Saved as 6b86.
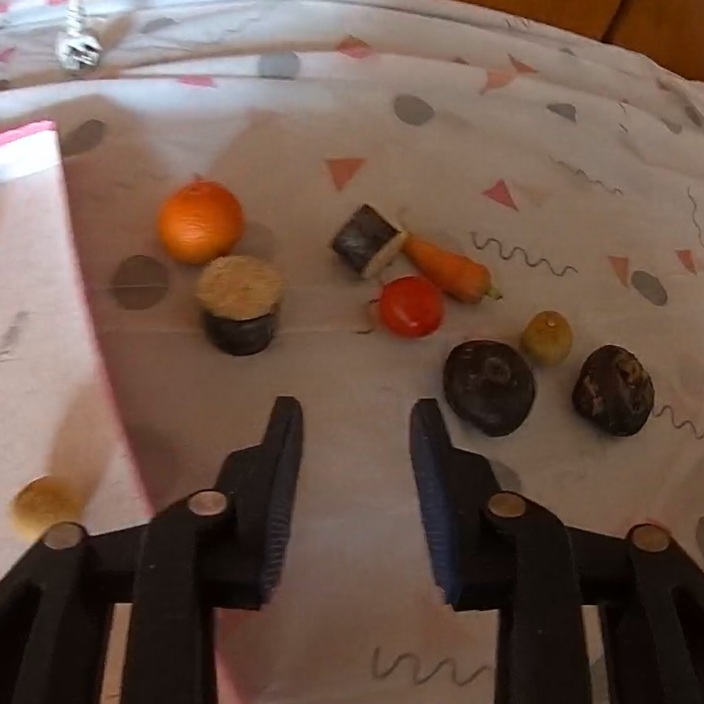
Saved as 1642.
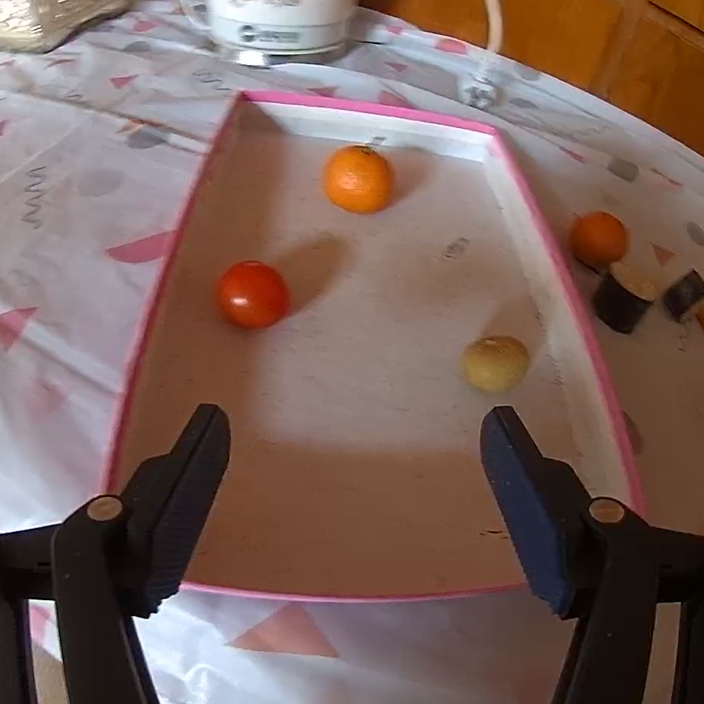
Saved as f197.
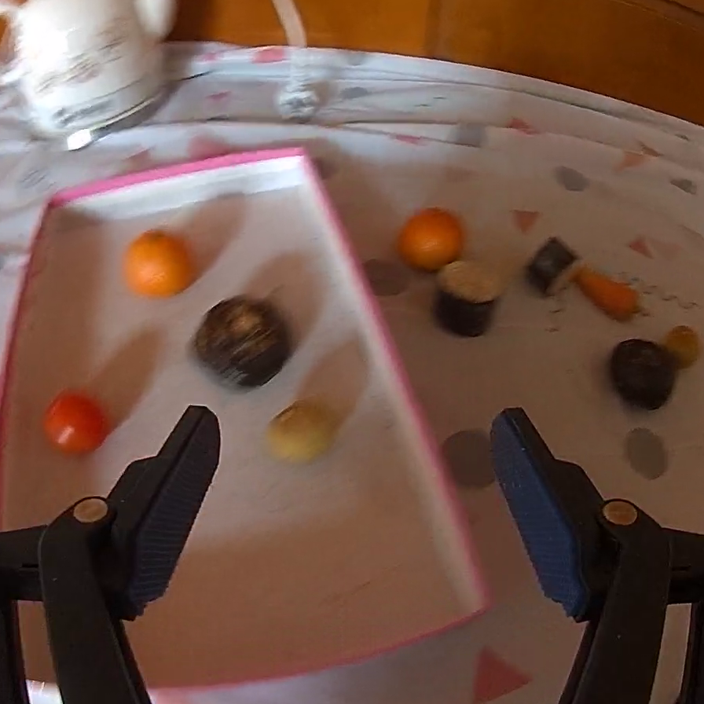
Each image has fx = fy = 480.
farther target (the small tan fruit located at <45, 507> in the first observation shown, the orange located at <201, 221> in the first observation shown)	the orange
